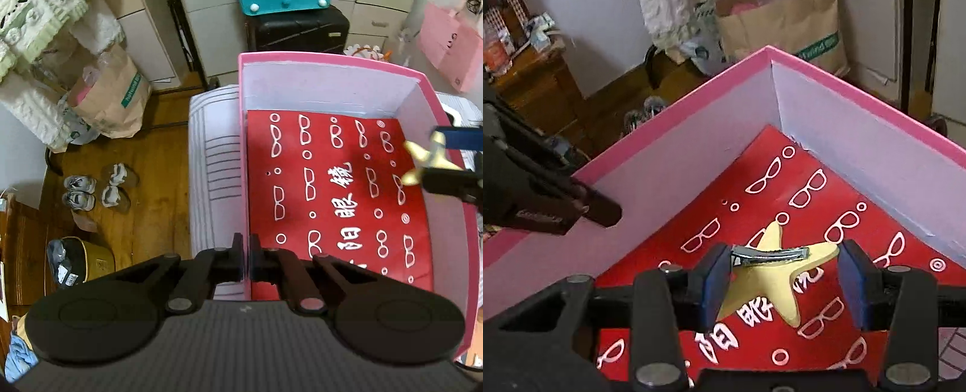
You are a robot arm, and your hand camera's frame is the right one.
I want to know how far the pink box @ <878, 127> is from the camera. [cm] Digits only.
23.3
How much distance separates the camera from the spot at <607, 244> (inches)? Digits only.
11.5
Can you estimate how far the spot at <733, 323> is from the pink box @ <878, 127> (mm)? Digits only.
149
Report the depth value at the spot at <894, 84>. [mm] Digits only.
1196
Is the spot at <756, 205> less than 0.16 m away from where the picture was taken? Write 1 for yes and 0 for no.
0
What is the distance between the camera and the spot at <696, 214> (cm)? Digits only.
31.7
